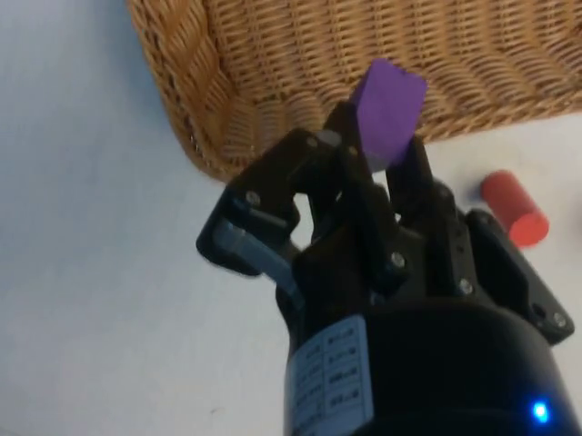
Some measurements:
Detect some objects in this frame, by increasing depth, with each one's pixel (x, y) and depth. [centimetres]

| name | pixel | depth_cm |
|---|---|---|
| wicker basket | [232, 77] | 36.3 |
| red cylinder | [526, 224] | 39.2 |

